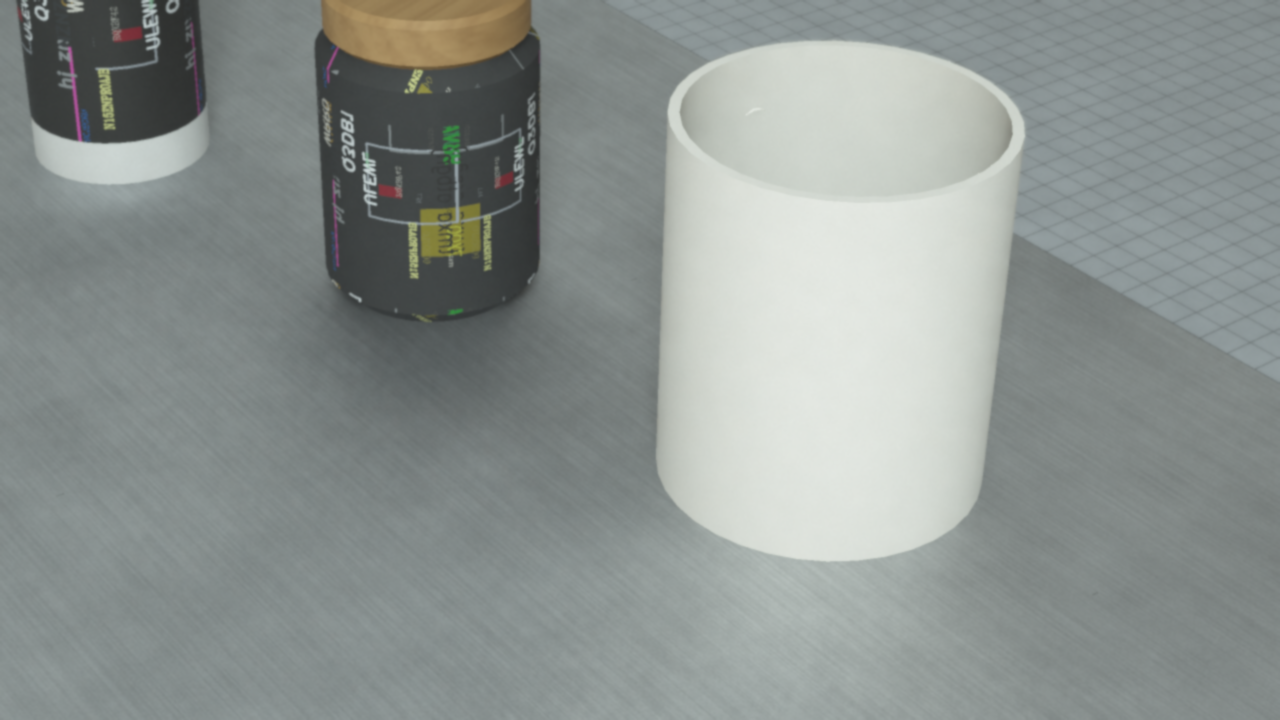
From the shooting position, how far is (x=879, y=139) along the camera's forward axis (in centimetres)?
65.7

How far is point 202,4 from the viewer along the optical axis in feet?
2.99

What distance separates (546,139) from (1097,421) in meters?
0.23

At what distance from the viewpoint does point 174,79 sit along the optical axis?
78.3cm

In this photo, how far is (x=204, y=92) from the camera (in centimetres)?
80.5

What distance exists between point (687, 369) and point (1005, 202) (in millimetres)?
92

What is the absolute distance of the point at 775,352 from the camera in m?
0.60

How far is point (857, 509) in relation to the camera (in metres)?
0.62

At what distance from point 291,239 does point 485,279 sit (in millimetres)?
82

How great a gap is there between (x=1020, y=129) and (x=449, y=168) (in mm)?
173

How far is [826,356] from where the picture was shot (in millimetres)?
595

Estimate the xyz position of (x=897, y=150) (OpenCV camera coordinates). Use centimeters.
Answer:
(7.0, -5.7, 65.6)

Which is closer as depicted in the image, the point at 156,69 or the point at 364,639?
the point at 364,639

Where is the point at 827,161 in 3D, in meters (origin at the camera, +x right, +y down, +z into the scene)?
(0.052, -0.055, 0.663)

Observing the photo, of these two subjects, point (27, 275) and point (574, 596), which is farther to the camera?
point (27, 275)

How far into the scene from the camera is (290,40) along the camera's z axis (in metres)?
0.89
